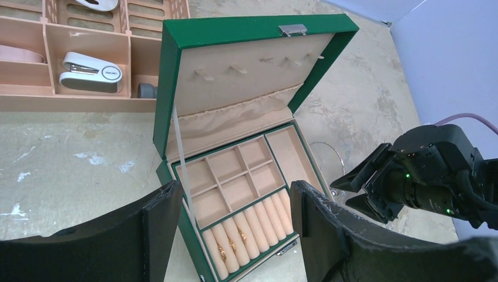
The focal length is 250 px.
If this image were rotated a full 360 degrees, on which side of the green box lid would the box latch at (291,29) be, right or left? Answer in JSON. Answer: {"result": "right"}
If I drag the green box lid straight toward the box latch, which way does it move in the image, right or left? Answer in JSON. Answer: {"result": "right"}
